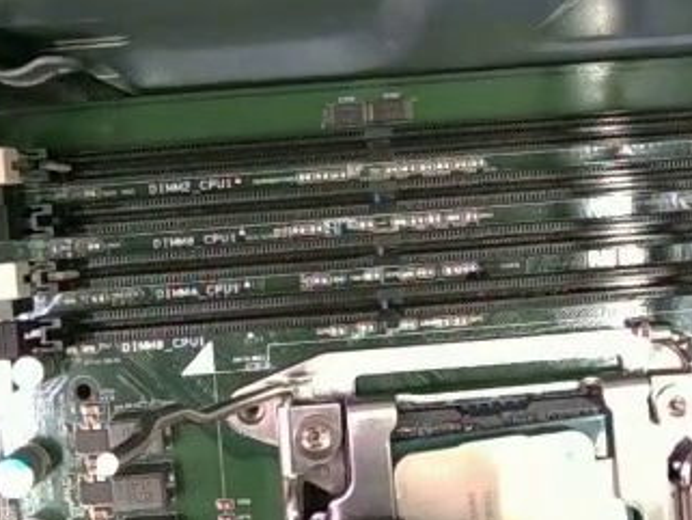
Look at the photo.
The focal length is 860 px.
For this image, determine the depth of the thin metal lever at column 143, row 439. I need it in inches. 6.3 inches.
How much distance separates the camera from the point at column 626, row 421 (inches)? 6.5 inches.
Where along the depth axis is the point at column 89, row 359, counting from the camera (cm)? 16.6 centimeters.
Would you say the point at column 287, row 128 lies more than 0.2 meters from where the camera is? No.
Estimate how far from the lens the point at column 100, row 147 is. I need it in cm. 16.3 centimeters.
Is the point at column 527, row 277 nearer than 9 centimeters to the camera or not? No.
